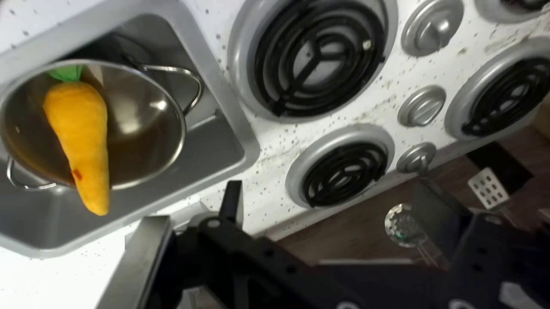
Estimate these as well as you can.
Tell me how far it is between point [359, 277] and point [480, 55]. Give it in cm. About 30.4 centimeters.
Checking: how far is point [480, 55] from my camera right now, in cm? 30.2 centimeters.
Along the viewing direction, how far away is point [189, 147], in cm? I'd estimate 29.8 centimeters.
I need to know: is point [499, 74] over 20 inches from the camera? no
